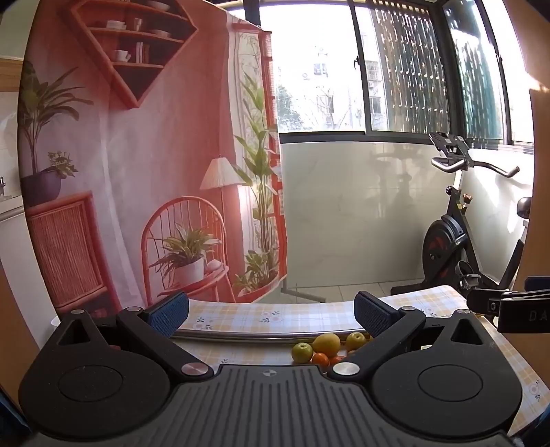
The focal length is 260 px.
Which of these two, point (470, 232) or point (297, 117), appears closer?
point (470, 232)

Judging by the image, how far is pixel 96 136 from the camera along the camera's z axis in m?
0.58

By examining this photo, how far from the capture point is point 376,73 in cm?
147.0

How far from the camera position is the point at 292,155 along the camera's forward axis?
5.034ft

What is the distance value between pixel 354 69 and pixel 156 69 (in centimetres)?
133.9

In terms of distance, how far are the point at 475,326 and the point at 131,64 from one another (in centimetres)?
95.0

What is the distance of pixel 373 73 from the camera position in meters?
1.47

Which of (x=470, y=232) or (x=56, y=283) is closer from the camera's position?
(x=56, y=283)

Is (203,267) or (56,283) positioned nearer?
(56,283)

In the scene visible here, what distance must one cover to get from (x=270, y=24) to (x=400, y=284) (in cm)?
208.3

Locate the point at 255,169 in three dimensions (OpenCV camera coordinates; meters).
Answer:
(-0.070, -0.309, 1.228)

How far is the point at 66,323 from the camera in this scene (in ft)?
0.23

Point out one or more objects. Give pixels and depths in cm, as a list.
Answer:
- lemon [327,344]: 50.8 cm

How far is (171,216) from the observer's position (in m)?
0.86

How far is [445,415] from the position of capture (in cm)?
3.5

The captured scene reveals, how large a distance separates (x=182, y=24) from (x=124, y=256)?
0.89 metres

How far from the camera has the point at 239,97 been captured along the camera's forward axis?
1.07 metres

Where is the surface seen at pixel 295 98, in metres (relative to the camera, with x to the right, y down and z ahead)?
(0.167, -0.895, 1.543)
